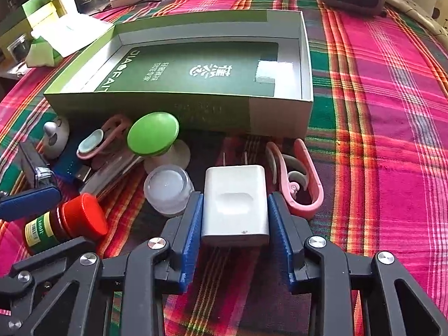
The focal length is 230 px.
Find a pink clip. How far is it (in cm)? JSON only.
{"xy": [280, 177], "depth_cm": 12.6}
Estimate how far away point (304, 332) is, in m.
0.081
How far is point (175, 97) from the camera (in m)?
0.145
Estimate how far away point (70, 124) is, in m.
0.182
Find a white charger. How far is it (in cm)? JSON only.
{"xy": [234, 220], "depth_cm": 10.4}
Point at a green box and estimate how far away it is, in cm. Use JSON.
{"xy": [226, 71], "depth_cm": 21.2}
